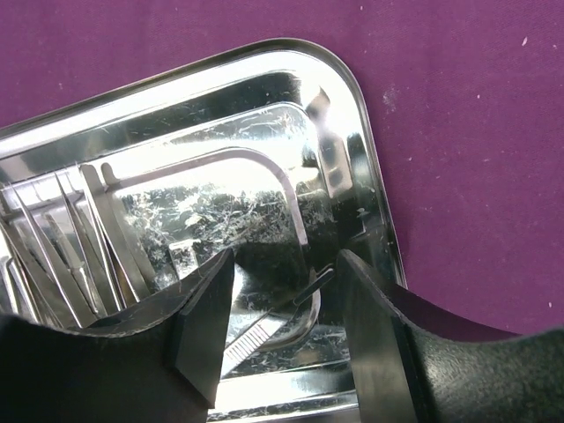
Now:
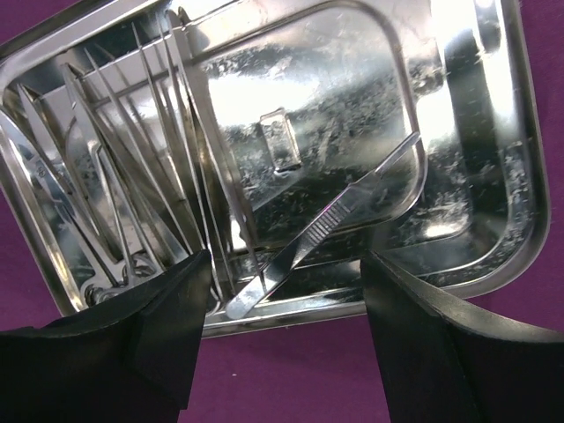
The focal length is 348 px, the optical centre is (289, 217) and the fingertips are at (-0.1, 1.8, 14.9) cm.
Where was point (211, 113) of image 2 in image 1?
[124, 237]
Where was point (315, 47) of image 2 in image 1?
[219, 188]
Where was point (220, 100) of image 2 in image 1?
[134, 226]
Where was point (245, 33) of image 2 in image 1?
[156, 170]
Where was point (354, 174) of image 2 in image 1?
[256, 301]
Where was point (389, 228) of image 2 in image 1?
[290, 351]
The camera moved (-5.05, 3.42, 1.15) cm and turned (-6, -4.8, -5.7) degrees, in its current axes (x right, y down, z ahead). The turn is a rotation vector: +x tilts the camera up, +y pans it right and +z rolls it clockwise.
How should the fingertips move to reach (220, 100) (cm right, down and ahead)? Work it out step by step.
Same point in image 1: (134, 226)
Lens distortion: small
Corrected for the turn = (134, 226) rotated by (6, 4.8, 5.7) degrees = (169, 176)
Disparity in y = 176 − 100 = 76 px
Pixels from centre = 176 − 217 = -41 px
Depth = (focal length × move down − pixels from centre × move ahead) ÷ disparity = (348 × 3.42 − (-41) × 1.15) ÷ 76 = (1190.16 − (-47.15)) ÷ 76 = 1237.31 ÷ 76 = 16.3 cm
Right of the camera = (x − centre x) × depth ÷ focal length = (220 − 289) × 16.3 ÷ 348 = -3.2 cm
Down from the camera = (y − centre y) × depth ÷ focal length = (100 − 217) × 16.3 ÷ 348 = -5.5 cm
Offset = (right, down, depth) − fingertips = (-3.2, -5.5, 16.3) − (-0.1, 1.8, 14.9) = (-3.1, -7.3, 1.4) cm
Would closing now pinch that exact spot? no
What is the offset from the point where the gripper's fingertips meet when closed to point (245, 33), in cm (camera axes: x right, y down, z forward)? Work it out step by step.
Same point in image 1: (156, 170)
Lens distortion: small
Corrected for the turn = (156, 170) rotated by (6, 4.8, 5.7) degrees = (193, 123)
Disparity in y = 123 − 33 = 90 px
Pixels from centre = 123 − 217 = -94 px
Depth = (focal length × move down − pixels from centre × move ahead) ÷ disparity = (348 × 3.42 − (-94) × 1.15) ÷ 90 = (1190.16 − (-108.1)) ÷ 90 = 1298.26 ÷ 90 = 14.4 cm
Right of the camera = (x − centre x) × depth ÷ focal length = (245 − 289) × 14.4 ÷ 348 = -1.8 cm
Down from the camera = (y − centre y) × depth ÷ focal length = (33 − 217) × 14.4 ÷ 348 = -7.6 cm
Offset = (right, down, depth) − fingertips = (-1.8, -7.6, 14.4) − (-0.1, 1.8, 14.9) = (-1.7, -9.4, -0.5) cm
Would closing now pinch that exact spot? no
